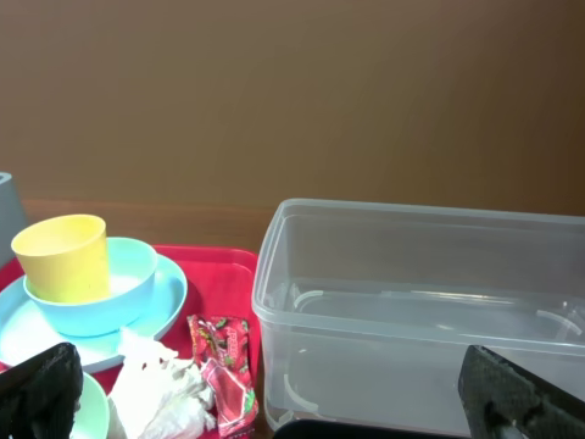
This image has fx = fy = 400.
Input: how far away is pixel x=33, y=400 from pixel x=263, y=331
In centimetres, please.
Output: 16.3
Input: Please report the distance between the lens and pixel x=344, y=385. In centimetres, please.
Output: 24.7
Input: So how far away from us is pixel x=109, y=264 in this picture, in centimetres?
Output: 35.6
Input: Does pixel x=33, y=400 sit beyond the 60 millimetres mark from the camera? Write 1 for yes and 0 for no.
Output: 1
